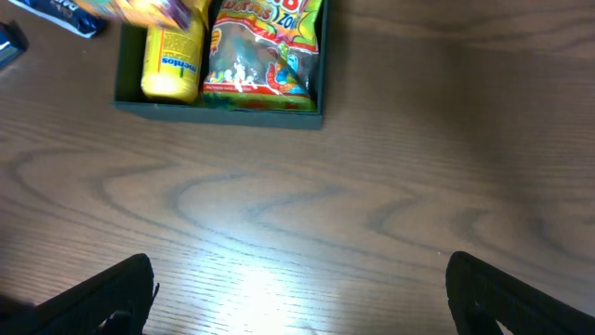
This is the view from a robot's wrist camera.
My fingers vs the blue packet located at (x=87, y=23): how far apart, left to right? left: 24.1 cm
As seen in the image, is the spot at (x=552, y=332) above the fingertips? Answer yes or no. no
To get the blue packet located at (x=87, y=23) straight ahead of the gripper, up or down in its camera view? up
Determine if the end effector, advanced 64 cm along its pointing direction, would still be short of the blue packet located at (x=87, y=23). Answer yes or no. no
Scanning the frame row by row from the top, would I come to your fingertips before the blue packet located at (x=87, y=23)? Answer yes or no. no
